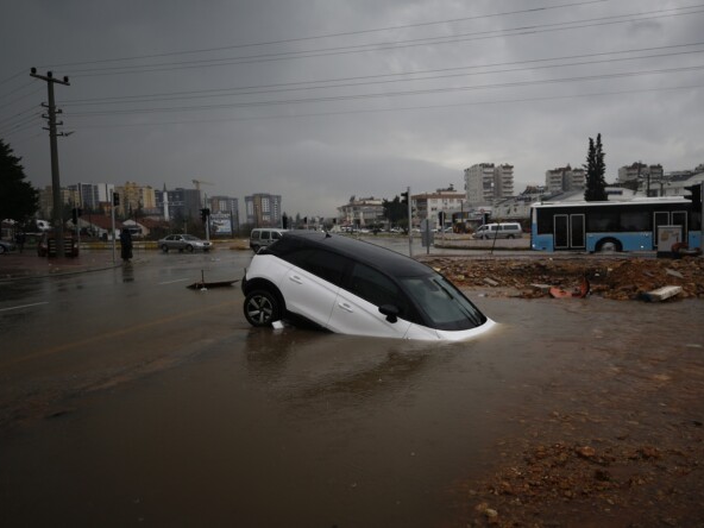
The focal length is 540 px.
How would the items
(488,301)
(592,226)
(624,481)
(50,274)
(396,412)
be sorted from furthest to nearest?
(592,226) > (50,274) > (488,301) > (396,412) > (624,481)

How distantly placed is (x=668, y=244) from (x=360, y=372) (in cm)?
2360

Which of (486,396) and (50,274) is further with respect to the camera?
(50,274)

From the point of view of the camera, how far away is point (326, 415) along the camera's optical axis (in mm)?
4490

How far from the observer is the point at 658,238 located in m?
25.6

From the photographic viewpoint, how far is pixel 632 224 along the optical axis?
88.0 feet

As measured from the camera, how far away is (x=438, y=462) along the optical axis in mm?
3550

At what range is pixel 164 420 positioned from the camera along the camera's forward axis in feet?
14.7

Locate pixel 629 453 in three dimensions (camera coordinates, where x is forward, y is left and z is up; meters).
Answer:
(3.58, -1.91, -1.31)

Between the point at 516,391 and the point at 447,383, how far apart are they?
0.68m

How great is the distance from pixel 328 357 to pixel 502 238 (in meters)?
52.2

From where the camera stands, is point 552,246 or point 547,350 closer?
point 547,350

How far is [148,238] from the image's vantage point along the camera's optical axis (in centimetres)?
7342

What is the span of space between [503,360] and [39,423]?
4662mm

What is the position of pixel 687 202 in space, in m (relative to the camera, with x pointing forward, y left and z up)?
(25.44, -16.56, 3.01)

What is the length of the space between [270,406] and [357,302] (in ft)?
9.40

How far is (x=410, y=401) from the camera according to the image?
15.8 ft

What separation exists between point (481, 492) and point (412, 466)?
0.53m

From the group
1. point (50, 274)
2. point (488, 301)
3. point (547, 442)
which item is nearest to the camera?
point (547, 442)

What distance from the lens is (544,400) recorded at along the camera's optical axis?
4.80 m

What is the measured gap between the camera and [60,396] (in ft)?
17.1

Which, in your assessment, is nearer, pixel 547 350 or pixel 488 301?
pixel 547 350

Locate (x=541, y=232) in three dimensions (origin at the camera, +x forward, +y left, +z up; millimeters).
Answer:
(28592, -10336, 1708)
